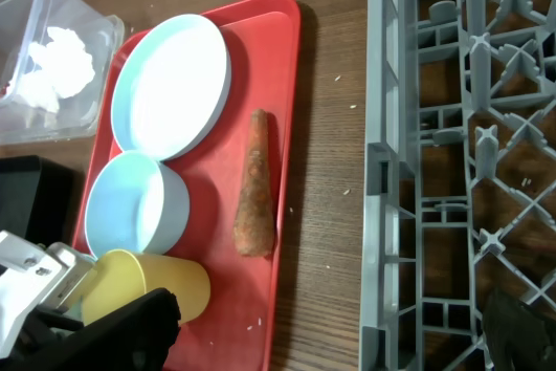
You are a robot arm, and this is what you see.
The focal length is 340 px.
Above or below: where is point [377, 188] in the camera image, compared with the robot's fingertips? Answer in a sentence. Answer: In the camera image, point [377, 188] is above the robot's fingertips.
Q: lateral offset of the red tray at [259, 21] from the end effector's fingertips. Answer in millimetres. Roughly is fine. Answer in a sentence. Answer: In the left-right direction, the red tray is displaced from the claw by 81 mm left.
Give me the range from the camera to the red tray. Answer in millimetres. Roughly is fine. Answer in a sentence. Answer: The red tray has a depth from the camera of 383 mm.
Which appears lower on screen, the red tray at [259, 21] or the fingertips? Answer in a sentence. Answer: In the image, the fingertips appear lower than the red tray at [259, 21].
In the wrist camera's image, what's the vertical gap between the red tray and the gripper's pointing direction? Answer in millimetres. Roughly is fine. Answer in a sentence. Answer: The up/down offset of the red tray from the tool axis, in the tool frame, is 77 mm up.
